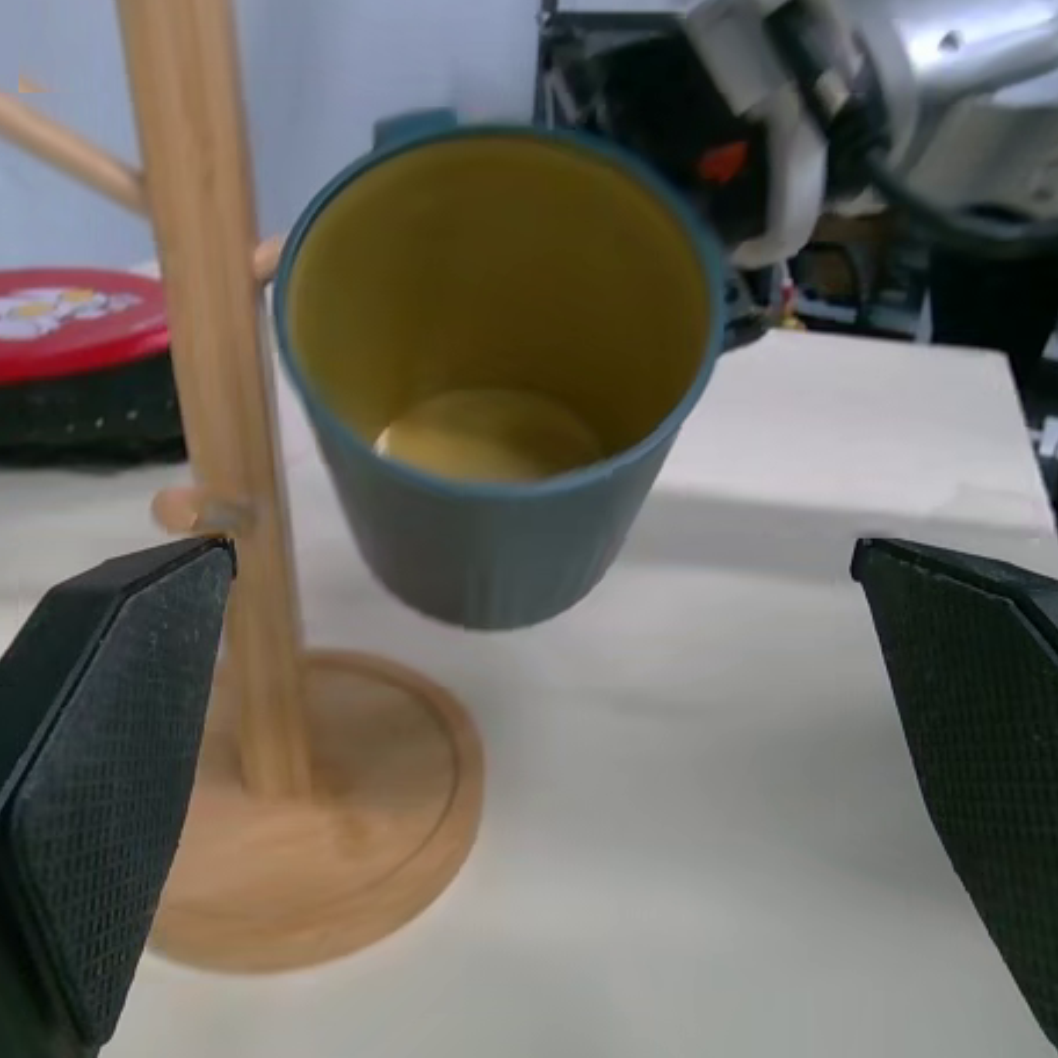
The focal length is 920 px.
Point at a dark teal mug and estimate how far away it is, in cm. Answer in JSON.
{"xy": [472, 390], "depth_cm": 24.5}
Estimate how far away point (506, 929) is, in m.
0.253
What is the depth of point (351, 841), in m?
0.267
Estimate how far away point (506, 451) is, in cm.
23.8
